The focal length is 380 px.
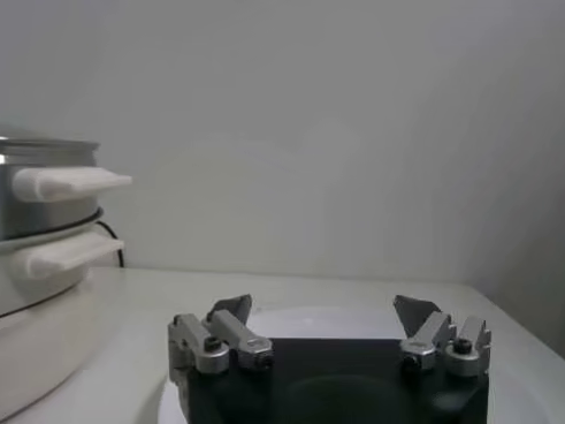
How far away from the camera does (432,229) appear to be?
0.640 metres

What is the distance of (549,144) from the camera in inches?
23.66

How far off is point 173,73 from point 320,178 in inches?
11.74

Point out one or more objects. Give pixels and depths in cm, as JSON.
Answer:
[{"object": "plate", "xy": [516, 386], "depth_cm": 31.7}, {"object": "steamer", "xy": [4, 254], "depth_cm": 28.9}]

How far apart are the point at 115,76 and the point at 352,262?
0.508 meters

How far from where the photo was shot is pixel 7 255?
0.952 ft

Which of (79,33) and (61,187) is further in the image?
(79,33)

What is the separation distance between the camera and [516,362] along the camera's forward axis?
0.407 meters

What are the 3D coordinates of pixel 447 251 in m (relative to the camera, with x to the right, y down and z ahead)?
(0.291, 0.070, 0.645)

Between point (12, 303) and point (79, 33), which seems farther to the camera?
point (79, 33)

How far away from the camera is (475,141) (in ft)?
1.996

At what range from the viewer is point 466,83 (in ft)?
1.949

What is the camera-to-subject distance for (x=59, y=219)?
32.5cm

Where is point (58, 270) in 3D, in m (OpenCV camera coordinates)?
(-0.167, 0.043, 0.290)

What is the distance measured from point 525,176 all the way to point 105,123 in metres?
0.719

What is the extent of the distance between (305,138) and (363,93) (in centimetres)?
11.9

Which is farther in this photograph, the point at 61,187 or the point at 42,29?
the point at 42,29

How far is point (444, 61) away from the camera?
0.591 metres
